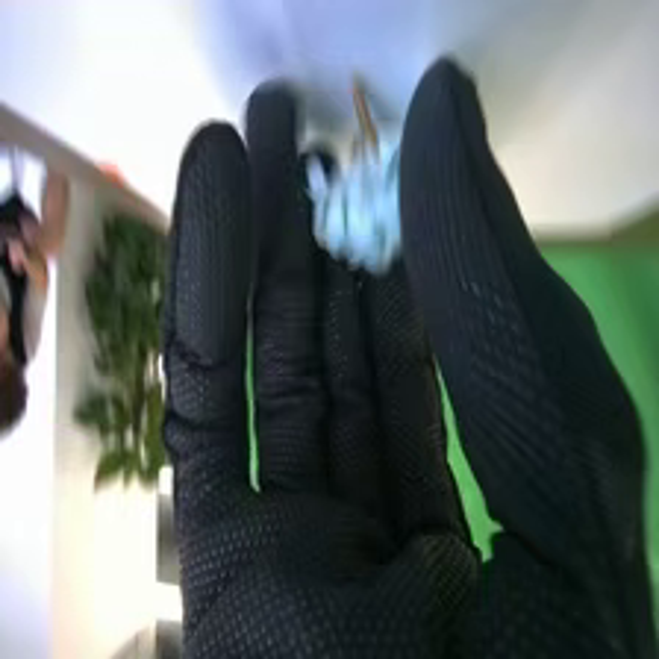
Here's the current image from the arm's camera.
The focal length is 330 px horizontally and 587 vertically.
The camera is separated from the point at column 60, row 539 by 2.32 m.
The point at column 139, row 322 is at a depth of 2.67 m.
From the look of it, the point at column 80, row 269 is 2.47 m from the camera.
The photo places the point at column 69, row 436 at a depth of 2.38 m.
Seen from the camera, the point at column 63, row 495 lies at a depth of 2.33 m.
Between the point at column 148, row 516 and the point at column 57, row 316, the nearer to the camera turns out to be the point at column 57, row 316.
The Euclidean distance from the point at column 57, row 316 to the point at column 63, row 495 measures 0.72 m.
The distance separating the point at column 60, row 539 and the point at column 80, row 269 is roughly 1.10 m.
